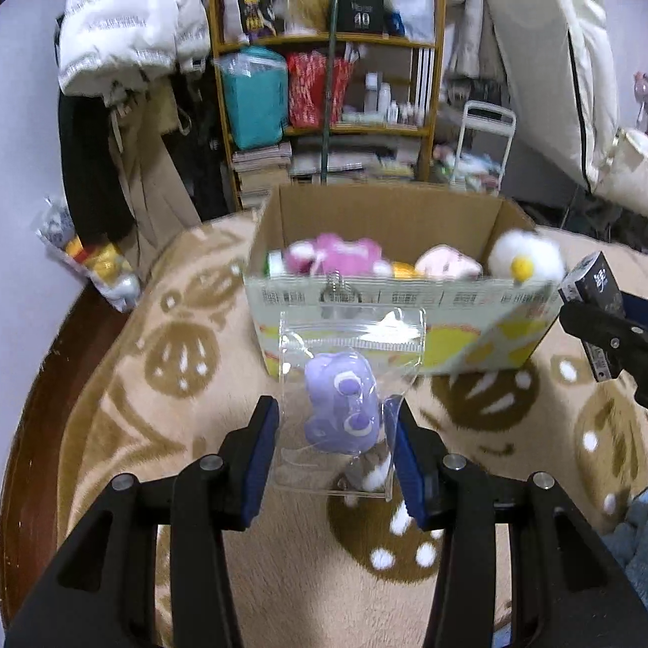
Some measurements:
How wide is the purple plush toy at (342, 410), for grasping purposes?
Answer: About 2.5 centimeters, judging by the image.
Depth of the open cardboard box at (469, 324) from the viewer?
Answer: It's about 20.7 centimeters away.
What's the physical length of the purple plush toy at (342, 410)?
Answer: 3.8 centimeters end to end.
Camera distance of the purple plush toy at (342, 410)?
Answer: I'd estimate 10.6 centimeters.
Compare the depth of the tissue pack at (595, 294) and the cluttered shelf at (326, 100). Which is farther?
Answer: Probably the cluttered shelf.
